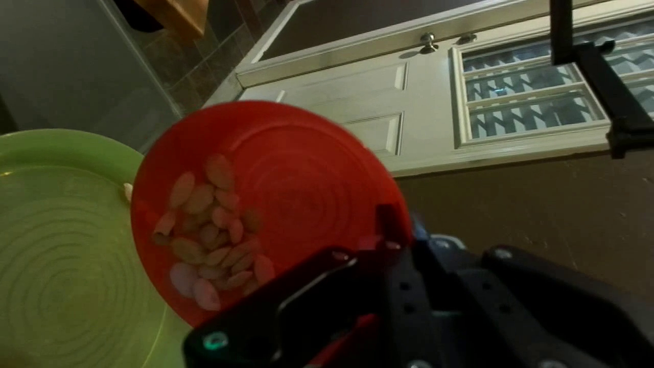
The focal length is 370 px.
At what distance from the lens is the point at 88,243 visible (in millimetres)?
226

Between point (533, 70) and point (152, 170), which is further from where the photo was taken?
point (533, 70)

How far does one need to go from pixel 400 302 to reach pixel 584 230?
0.61m

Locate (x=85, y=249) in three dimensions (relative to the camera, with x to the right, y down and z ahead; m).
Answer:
(-0.145, 0.038, 0.223)

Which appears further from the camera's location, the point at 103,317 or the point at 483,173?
the point at 483,173

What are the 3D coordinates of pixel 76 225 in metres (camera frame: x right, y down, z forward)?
(-0.147, 0.023, 0.220)

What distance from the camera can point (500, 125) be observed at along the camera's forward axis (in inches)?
40.76

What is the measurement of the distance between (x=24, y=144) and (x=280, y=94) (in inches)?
58.72

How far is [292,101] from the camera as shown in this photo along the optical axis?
1519 mm

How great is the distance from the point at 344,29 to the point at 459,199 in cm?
132.5

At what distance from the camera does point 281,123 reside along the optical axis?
0.16 metres

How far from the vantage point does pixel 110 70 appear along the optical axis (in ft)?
0.85

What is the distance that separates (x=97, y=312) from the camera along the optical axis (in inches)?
9.01

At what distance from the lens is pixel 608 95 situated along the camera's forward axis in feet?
1.39

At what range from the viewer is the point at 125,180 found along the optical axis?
0.25 meters

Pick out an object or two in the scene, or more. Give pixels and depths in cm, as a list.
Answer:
- plate (61,255): 21.1 cm
- bowl (307,179): 17.7 cm

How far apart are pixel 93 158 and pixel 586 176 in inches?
28.68

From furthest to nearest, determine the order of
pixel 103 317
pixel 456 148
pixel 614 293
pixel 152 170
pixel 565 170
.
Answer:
pixel 456 148
pixel 565 170
pixel 103 317
pixel 152 170
pixel 614 293
